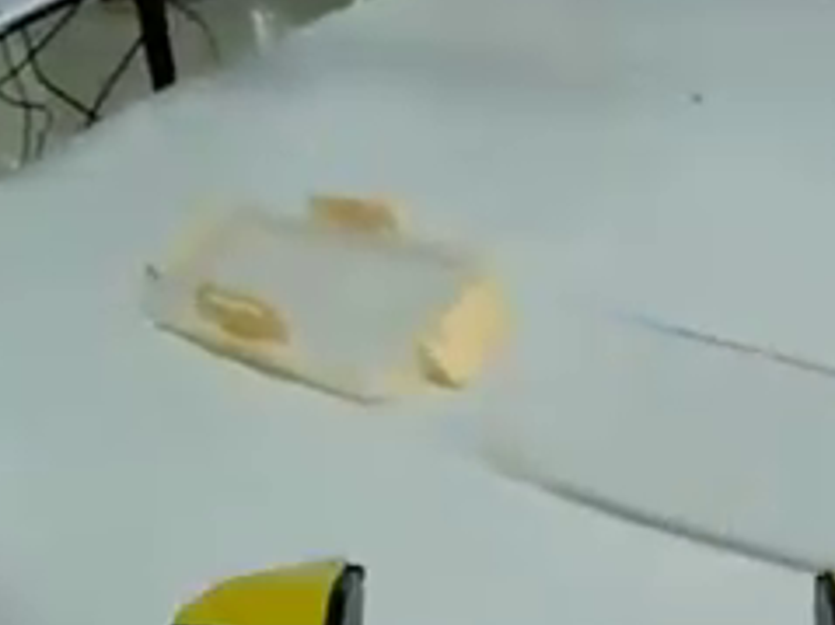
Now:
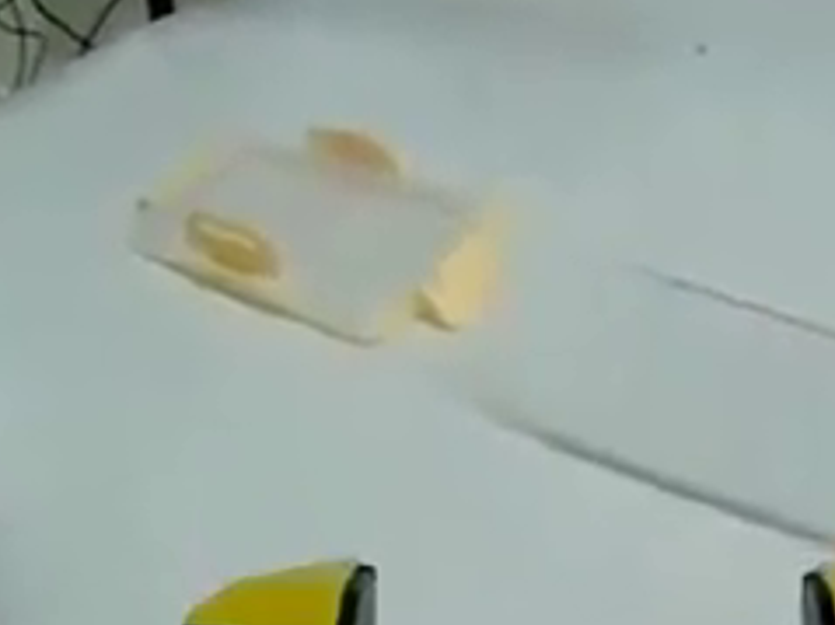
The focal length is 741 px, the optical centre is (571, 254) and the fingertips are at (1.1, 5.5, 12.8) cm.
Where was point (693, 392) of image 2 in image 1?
[693, 435]
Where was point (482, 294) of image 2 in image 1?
[484, 349]
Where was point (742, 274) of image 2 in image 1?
[738, 316]
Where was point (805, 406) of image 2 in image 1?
[803, 442]
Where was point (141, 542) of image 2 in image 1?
[157, 594]
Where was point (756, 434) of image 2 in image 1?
[755, 472]
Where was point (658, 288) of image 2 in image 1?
[657, 336]
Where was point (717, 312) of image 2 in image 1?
[715, 356]
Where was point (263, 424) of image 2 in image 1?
[275, 483]
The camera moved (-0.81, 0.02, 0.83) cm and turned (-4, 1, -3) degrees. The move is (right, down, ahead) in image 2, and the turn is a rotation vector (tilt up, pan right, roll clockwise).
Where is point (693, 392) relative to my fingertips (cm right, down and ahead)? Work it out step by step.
In image 1: (693, 435)
Lens distortion: small
With the camera's turn undone = (693, 435) rotated by (4, -1, 3) degrees = (670, 386)
Disparity in x = 670 - 693 = -23 px
Pixels from centre = 670 - 571 = 99 px
Depth = (focal length * move right - pixels from centre * move ahead) / disparity = (741 * (-0.81) - 99 * 0.83) / (-23) = (-600.21 - 82.17) / (-23) = -682.38 / (-23) = 29.7 cm
Right of the camera: about 5.0 cm
Down from the camera: about 5.7 cm
Offset = (right, down, depth) - fingertips = (5.0, 5.7, 29.7) - (1.1, 5.5, 12.8) = (3.9, 0.2, 16.9) cm
Would closing now pinch that exact spot? no
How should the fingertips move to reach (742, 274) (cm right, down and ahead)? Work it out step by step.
In image 1: (738, 316)
Lens distortion: small
With the camera's turn undone = (738, 316) rotated by (4, -1, 3) degrees = (722, 272)
Disparity in x = 722 - 742 = -20 px
Pixels from centre = 722 - 571 = 151 px
Depth = (focal length * move right - pixels from centre * move ahead) / disparity = (741 * (-0.81) - 151 * 0.83) / (-20) = (-600.21 - 125.33) / (-20) = -725.54 / (-20) = 36.3 cm
Right of the camera = (x - centre x) * depth / focal length = (742 - 571) * 36.3 / 741 = 8.4 cm
Down from the camera = (y - centre y) * depth / focal length = (274 - 254) * 36.3 / 741 = 1.0 cm
Offset = (right, down, depth) - fingertips = (8.4, 1.0, 36.3) - (1.1, 5.5, 12.8) = (7.3, -4.5, 23.5) cm
Would closing now pinch that exact spot? no
